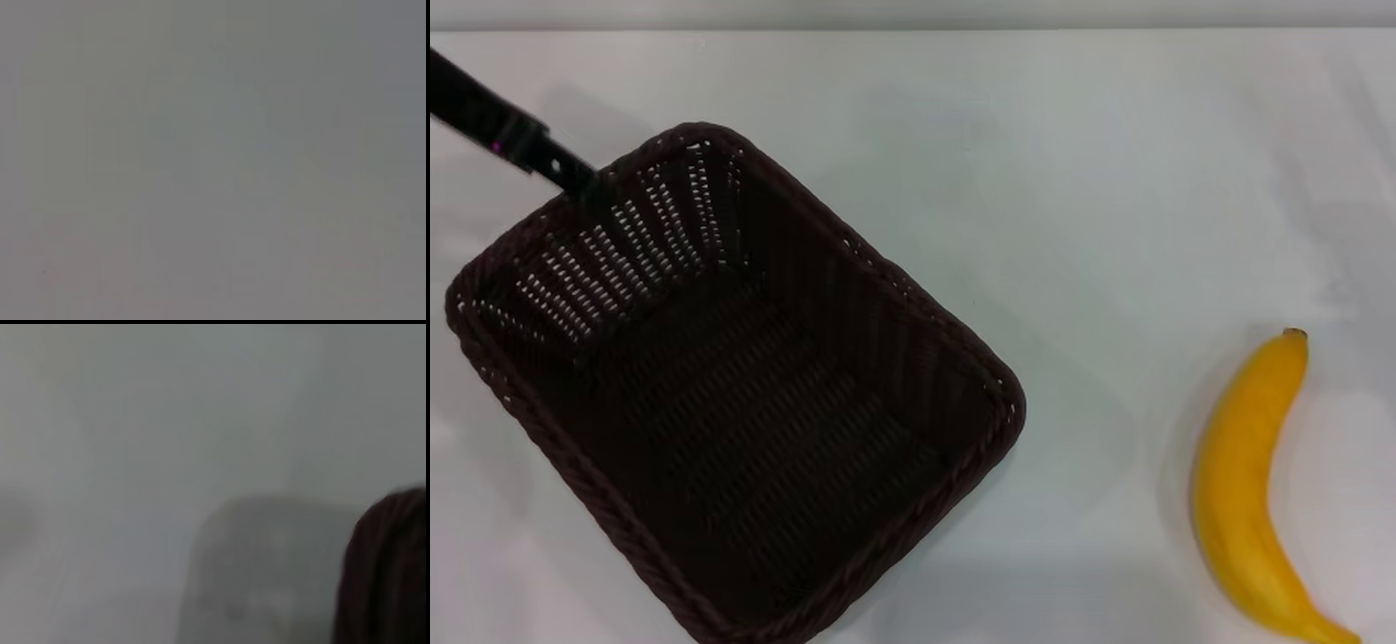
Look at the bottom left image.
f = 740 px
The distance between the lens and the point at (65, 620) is 30 centimetres.
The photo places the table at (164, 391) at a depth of 35 centimetres.
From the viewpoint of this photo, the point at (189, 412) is 35 centimetres away.
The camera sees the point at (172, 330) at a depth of 36 centimetres.
